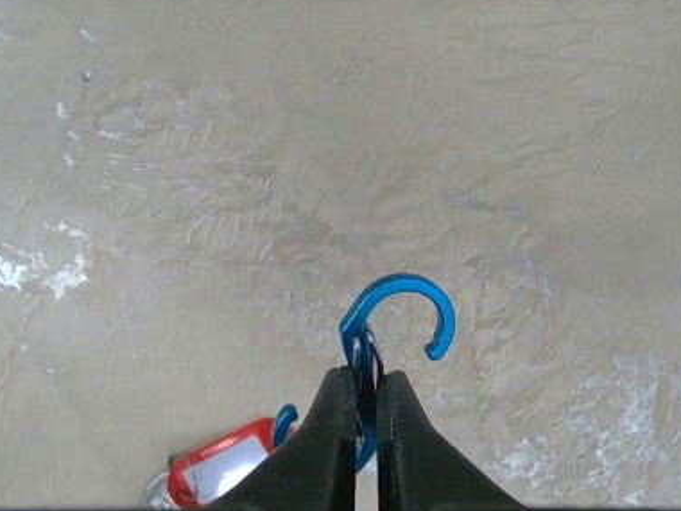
Query: Pixel 321,434 closer than 200mm to the lens? True or false?
Result: true
Query: Would pixel 420,108 be more than 460mm from the camera in this shot? True or false?
Result: false
Query: how far away is pixel 309,461 from the camera in this shot
Give it in mm.
Result: 93
